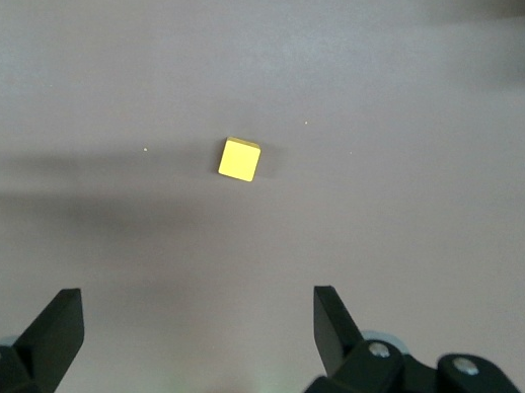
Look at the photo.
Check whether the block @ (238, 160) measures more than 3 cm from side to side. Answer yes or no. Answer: yes
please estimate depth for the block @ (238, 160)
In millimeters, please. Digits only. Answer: 560
